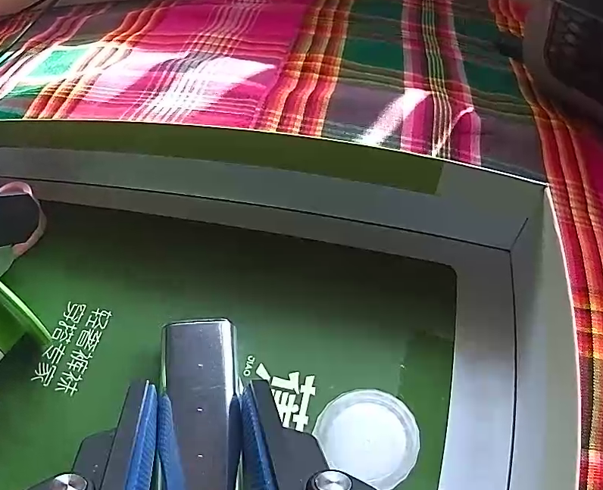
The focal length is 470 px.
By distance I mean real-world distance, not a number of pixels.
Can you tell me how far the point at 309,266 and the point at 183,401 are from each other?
6.5 centimetres

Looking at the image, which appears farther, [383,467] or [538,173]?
[538,173]

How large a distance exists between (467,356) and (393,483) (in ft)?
0.175

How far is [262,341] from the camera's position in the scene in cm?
14.1

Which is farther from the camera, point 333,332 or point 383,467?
point 333,332

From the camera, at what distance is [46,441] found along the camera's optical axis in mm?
114

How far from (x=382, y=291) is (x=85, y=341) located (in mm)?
99

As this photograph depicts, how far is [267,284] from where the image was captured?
15.4 centimetres

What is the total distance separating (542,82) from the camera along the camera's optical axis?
24.7 cm

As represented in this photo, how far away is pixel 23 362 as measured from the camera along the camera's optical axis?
129 mm

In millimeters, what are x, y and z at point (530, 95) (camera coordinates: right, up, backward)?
(143, 90, -249)

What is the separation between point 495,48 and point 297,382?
0.274 meters

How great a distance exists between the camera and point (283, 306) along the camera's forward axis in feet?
0.489

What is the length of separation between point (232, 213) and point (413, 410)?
3.68 inches

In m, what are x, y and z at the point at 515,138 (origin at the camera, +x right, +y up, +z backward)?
(0.113, 0.055, -0.219)

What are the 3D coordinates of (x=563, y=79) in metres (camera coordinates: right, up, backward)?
(0.160, 0.097, -0.233)

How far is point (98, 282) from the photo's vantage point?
0.151 meters

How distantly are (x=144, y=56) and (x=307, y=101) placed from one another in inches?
4.40

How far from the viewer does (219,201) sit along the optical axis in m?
0.169

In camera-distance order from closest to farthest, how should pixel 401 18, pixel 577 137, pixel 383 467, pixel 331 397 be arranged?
pixel 383 467 < pixel 331 397 < pixel 577 137 < pixel 401 18

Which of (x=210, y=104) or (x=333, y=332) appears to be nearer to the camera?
(x=333, y=332)

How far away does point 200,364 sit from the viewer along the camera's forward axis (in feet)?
0.397

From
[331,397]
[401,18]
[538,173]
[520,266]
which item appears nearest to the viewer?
[331,397]
